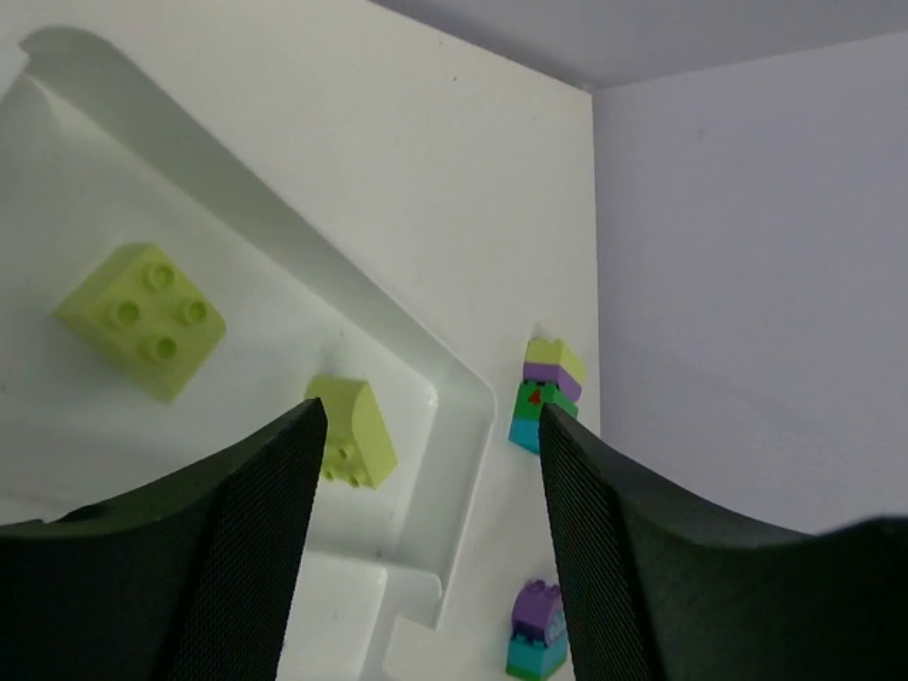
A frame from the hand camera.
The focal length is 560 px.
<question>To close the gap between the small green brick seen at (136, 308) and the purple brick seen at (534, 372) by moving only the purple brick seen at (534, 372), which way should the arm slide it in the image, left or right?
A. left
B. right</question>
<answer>A.</answer>
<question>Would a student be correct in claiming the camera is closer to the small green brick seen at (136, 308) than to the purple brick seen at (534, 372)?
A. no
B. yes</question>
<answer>B.</answer>
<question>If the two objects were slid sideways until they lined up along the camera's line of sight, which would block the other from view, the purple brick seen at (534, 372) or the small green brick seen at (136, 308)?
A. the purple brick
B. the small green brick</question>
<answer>B.</answer>
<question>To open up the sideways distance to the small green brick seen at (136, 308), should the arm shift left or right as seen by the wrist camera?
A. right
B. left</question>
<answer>A.</answer>
